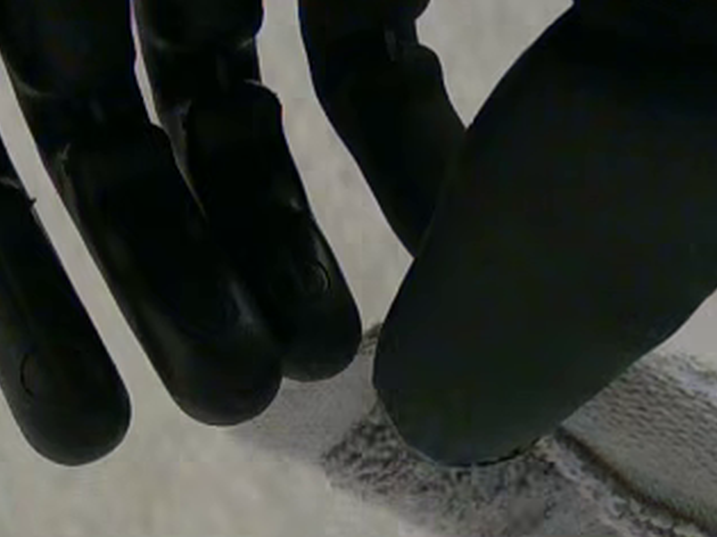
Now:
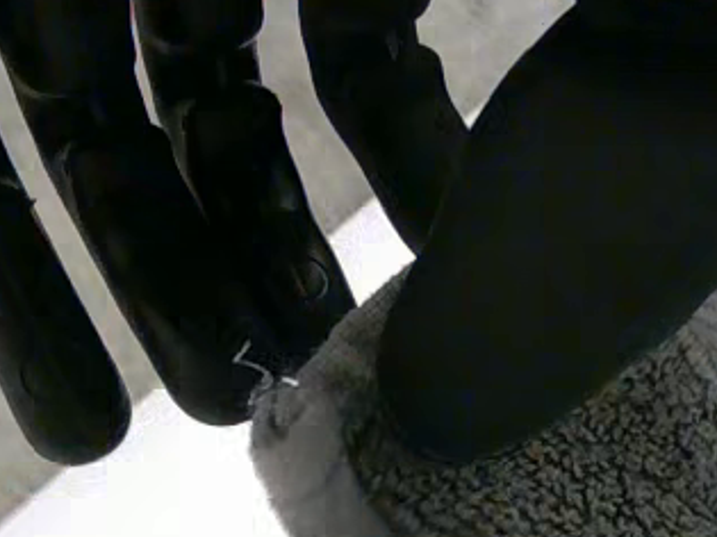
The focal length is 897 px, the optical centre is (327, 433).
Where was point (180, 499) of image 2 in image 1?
out of view
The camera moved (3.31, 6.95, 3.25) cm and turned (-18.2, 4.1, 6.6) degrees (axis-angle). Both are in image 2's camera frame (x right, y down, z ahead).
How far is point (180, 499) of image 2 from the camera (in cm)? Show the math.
Same point in image 1: out of view, so can't triangulate
Estimated depth ≈ 52.4 cm
